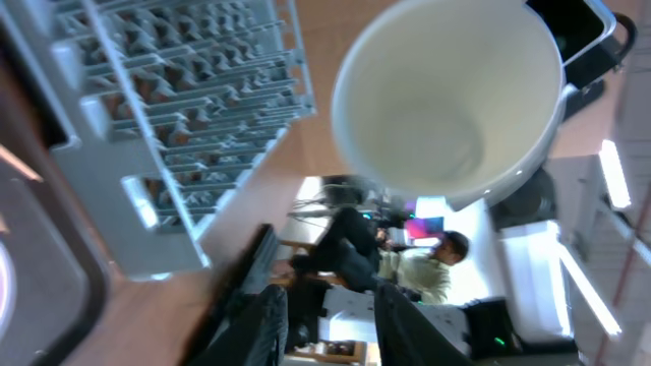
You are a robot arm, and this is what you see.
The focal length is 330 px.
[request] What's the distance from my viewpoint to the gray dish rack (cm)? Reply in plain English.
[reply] The photo places the gray dish rack at a depth of 37.7 cm.
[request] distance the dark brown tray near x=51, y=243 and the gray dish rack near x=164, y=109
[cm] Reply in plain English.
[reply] Going straight from the dark brown tray near x=51, y=243 to the gray dish rack near x=164, y=109 covers 17.6 cm.
